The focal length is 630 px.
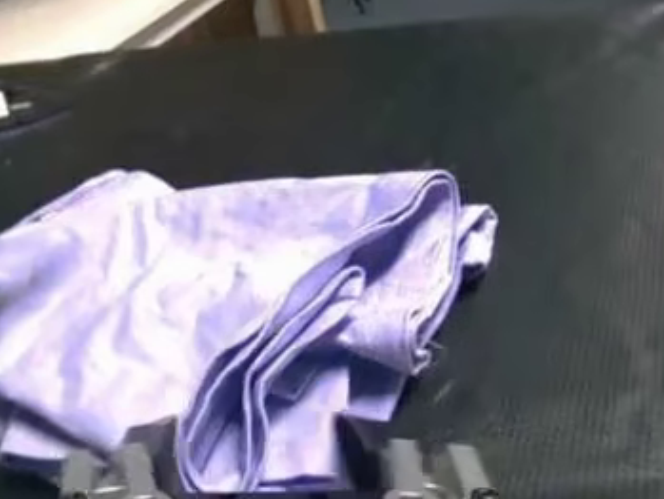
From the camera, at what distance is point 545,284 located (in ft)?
0.98

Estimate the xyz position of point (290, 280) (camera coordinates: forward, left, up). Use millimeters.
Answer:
(266, 18, -13)

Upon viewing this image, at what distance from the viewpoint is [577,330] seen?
273mm

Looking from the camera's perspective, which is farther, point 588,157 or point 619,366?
point 588,157

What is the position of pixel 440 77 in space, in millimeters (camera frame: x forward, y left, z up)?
(494, -78, 128)

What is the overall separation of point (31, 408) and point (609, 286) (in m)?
0.25

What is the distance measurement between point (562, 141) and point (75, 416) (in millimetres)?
307

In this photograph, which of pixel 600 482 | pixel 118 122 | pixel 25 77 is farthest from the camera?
pixel 25 77

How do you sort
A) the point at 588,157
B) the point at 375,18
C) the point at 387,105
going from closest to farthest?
1. the point at 588,157
2. the point at 387,105
3. the point at 375,18

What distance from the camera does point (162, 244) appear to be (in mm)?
304

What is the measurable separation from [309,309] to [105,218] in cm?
12.9

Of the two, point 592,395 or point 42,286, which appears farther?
point 42,286

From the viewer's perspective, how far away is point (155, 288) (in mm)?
273

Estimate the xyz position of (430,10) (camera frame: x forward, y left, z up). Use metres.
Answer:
(3.076, -0.440, 1.102)

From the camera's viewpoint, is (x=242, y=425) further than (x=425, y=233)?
No

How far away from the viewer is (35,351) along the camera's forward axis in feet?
0.84

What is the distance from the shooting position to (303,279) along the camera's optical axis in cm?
26.0

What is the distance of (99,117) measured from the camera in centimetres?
59.7

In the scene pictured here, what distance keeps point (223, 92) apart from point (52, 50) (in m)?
0.47

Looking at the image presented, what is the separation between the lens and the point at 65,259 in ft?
0.95

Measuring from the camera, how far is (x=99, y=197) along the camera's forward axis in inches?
13.22

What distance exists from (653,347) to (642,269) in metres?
0.05

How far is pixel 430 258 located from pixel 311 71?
0.33 meters
